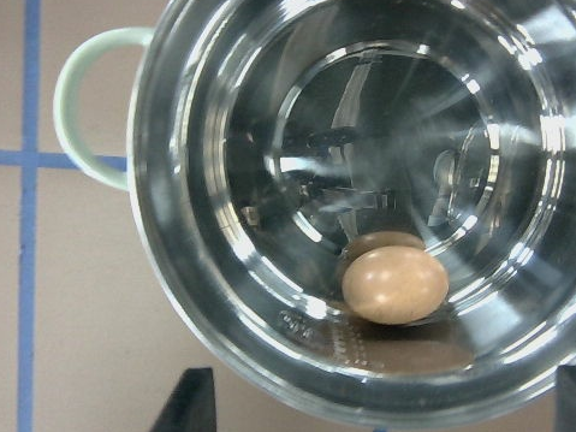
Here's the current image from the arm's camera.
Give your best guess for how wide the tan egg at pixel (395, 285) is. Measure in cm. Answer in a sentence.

Measured across, the tan egg at pixel (395, 285) comes to 5.8 centimeters.

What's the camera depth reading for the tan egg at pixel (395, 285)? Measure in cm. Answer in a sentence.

The picture puts the tan egg at pixel (395, 285) at a depth of 30.2 centimeters.

